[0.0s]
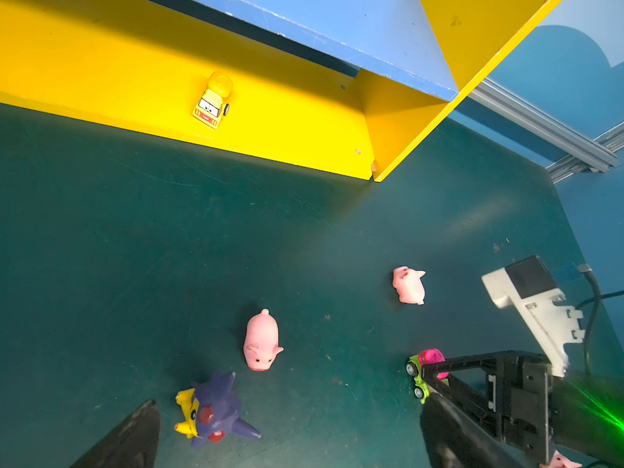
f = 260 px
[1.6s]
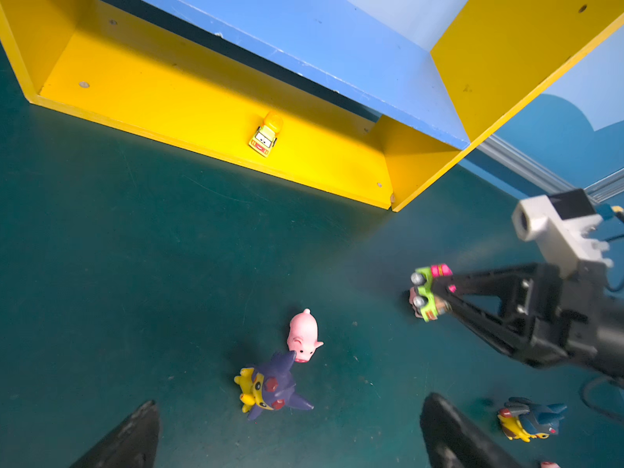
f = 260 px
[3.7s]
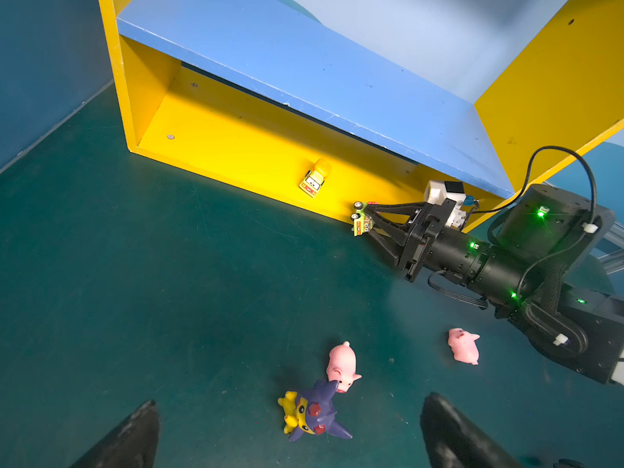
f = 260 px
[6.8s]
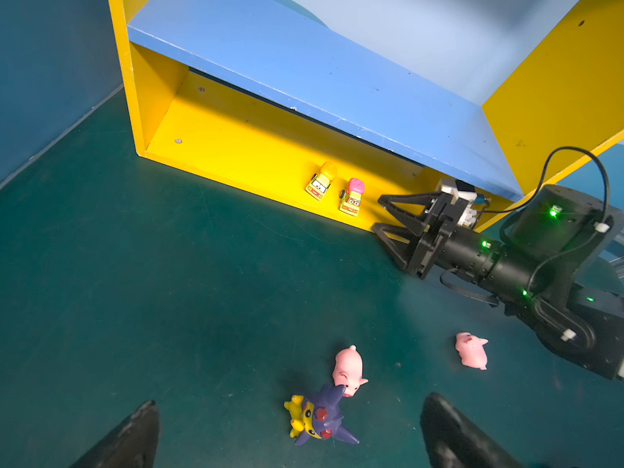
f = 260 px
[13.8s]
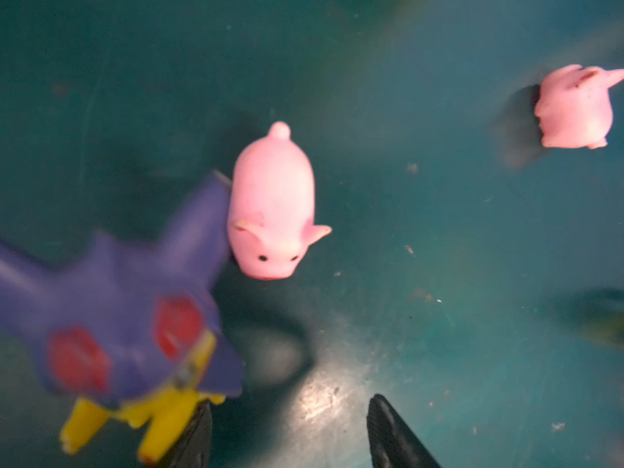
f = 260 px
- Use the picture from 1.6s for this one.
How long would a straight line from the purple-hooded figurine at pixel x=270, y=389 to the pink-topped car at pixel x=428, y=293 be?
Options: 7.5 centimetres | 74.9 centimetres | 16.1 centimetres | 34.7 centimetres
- 16.1 centimetres
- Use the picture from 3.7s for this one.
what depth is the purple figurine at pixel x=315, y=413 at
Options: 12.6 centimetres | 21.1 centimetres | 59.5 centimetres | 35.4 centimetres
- 21.1 centimetres
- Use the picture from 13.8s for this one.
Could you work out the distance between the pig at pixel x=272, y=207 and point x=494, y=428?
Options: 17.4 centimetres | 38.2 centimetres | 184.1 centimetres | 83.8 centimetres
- 17.4 centimetres
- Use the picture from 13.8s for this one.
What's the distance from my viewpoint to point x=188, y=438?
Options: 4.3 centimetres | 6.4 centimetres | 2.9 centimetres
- 6.4 centimetres
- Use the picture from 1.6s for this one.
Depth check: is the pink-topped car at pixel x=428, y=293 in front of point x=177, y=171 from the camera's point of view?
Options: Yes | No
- Yes
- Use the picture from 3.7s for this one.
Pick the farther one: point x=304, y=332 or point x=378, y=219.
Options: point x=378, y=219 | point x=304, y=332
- point x=378, y=219
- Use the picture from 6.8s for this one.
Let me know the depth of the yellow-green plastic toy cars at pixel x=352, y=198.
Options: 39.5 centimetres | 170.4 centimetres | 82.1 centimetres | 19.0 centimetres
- 39.5 centimetres
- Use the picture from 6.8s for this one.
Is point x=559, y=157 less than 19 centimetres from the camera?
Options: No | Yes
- No
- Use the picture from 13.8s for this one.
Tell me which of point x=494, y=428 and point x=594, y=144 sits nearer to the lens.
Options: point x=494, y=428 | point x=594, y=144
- point x=494, y=428
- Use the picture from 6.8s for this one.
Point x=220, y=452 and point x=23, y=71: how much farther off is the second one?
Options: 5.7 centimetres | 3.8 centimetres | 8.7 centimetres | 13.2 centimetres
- 5.7 centimetres
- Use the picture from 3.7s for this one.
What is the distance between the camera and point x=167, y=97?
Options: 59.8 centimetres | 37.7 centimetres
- 37.7 centimetres
